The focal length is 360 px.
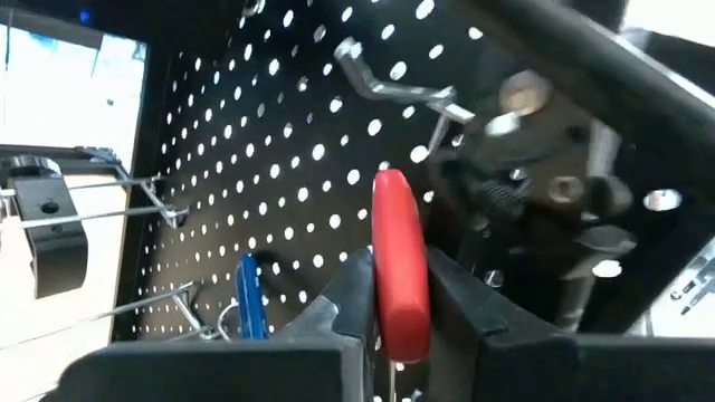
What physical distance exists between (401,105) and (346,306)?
0.342ft

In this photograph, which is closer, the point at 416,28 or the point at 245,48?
the point at 416,28

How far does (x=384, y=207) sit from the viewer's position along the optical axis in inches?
4.11

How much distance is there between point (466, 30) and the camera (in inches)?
5.18

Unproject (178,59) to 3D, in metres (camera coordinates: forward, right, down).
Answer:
(0.256, -0.132, -0.101)

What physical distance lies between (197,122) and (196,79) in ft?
0.093

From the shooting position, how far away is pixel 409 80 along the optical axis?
5.82 inches

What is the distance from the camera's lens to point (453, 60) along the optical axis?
0.136 meters

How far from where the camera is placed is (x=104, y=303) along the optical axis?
0.442m

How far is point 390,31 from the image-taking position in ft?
0.495

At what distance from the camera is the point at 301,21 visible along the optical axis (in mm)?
181

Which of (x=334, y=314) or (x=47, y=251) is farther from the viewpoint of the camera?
(x=47, y=251)

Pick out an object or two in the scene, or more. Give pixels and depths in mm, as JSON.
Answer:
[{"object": "blue-handled hex key", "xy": [248, 296], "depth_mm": 194}, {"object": "red-handled screwdriver", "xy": [399, 278], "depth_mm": 85}]

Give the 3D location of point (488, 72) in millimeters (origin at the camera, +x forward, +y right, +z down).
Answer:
(128, 44, -46)

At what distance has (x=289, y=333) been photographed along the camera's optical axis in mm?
61

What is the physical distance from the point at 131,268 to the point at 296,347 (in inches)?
14.33

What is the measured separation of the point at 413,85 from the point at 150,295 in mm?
313

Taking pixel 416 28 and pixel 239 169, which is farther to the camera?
pixel 239 169
